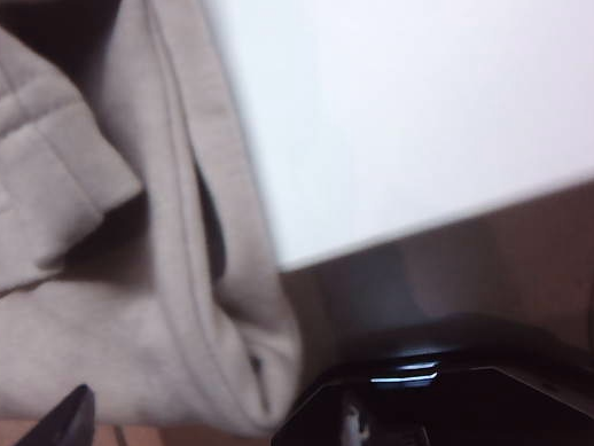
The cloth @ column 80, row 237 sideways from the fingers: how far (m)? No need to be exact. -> left: 0.02
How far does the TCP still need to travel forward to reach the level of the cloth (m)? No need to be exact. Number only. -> 0.01
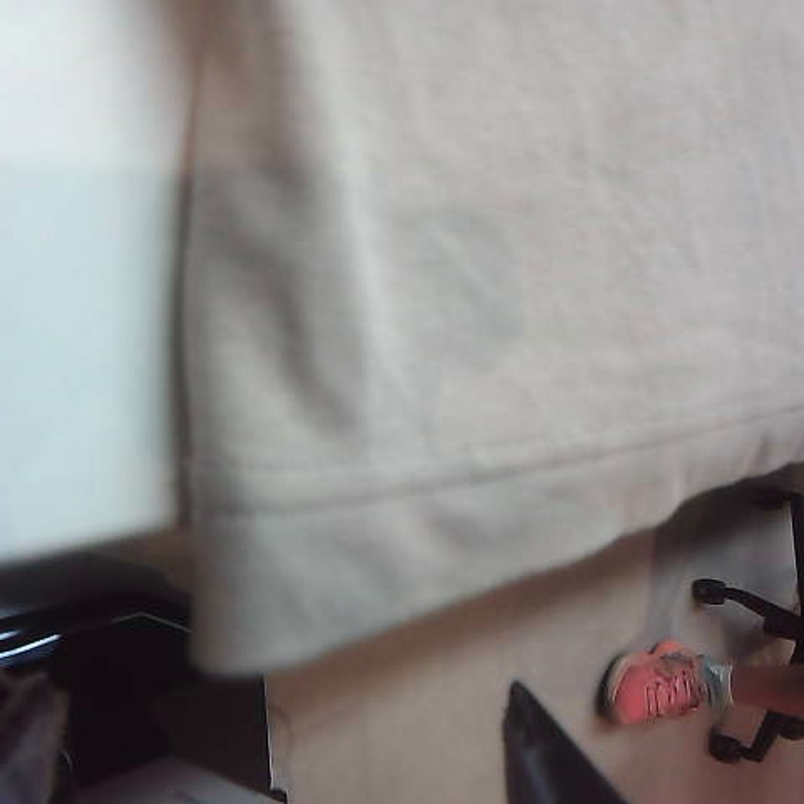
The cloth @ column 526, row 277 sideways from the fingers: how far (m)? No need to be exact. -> right: 0.04
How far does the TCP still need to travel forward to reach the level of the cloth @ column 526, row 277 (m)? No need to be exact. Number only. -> 0.06
